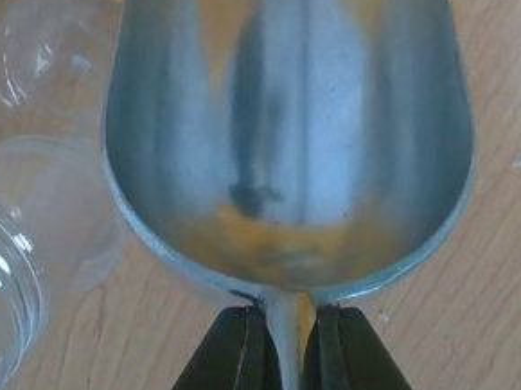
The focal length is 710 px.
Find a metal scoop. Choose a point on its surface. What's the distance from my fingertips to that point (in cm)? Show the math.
Where the fingertips would meet: pixel (293, 347), depth ~ 9.5 cm
Metal scoop: pixel (288, 148), depth ~ 12.2 cm
Ahead = object depth - fingertip depth = 12.2 - 9.5 = 2.7 cm
Right of the fingertips ~ -0.1 cm
Down from the fingertips ~ -2.5 cm
Distance = sqrt(ahead**2 + right**2 + down**2) = sqrt(2.7**2 + (-0.1)**2 + (-2.5)**2) = 3.7 cm
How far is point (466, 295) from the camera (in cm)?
27.6
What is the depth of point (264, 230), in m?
0.116
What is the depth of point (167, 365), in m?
0.315
